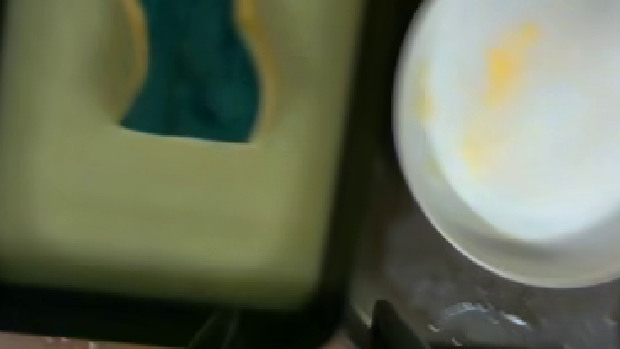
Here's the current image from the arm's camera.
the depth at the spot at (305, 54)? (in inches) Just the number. 10.9
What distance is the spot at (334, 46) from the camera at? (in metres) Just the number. 0.280
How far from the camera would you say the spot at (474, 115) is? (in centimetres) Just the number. 29.6
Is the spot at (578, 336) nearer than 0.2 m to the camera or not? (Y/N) N.
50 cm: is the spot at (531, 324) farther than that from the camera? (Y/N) N.
